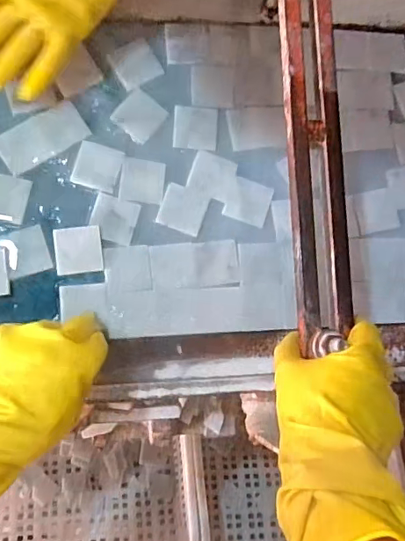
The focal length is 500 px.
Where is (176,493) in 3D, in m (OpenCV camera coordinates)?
(-0.058, 0.486, 1.065)

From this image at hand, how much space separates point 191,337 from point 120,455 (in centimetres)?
65.0

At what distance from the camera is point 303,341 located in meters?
0.438

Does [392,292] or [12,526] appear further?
[12,526]

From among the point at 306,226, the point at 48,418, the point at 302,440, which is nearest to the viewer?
the point at 302,440

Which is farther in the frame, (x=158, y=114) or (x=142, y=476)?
(x=142, y=476)

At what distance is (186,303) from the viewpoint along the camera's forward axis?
54.6 centimetres

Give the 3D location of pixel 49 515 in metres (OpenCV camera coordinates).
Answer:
(-0.320, 0.511, 1.012)

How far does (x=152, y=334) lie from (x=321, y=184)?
9.24 inches

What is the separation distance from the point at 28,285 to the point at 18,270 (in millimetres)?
19

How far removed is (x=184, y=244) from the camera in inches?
21.69

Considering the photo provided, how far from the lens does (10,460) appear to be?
1.252 ft

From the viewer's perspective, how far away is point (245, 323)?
55.4cm

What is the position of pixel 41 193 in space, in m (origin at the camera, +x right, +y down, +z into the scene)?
(-0.175, -0.083, 0.537)

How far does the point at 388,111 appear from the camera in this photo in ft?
1.960

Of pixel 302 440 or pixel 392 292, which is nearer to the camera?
pixel 302 440

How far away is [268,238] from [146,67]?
0.238m

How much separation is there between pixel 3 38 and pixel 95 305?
0.907 feet

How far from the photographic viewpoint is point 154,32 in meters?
0.573

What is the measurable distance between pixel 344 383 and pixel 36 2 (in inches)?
17.05

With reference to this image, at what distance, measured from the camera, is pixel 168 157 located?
0.561 meters

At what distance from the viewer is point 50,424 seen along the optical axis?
0.405 meters

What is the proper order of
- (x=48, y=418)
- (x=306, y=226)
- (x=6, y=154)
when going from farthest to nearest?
(x=6, y=154) > (x=306, y=226) > (x=48, y=418)
